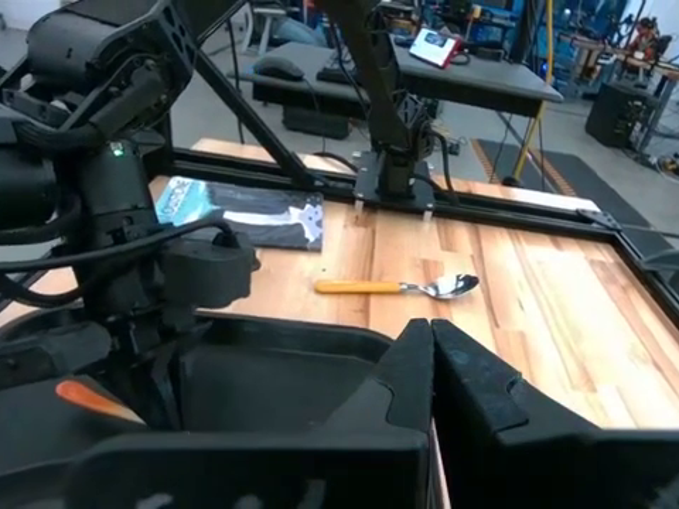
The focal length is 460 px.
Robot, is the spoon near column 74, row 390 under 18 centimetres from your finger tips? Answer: no
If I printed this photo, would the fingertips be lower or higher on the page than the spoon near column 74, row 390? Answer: higher
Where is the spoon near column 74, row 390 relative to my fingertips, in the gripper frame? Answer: left by 24.4 centimetres, then down by 15.5 centimetres, then forward by 18.4 centimetres
